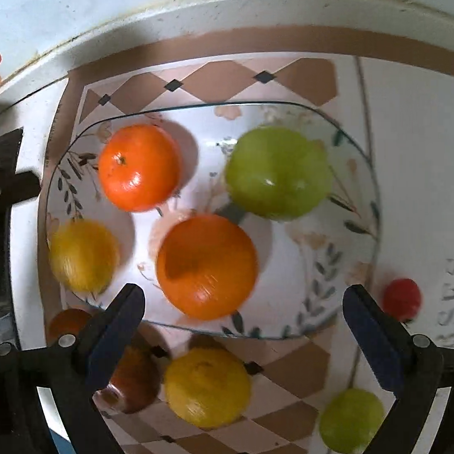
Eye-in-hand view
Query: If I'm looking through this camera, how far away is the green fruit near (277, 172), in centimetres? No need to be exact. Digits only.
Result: 13
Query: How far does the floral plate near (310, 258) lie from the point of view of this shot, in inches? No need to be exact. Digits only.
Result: 7
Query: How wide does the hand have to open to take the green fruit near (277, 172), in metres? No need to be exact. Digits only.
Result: 0.06
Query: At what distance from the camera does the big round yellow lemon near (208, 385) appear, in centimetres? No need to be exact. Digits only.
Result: 13
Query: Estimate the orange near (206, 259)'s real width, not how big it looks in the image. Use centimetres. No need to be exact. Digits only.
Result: 6
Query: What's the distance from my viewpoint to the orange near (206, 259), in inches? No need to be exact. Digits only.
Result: 5
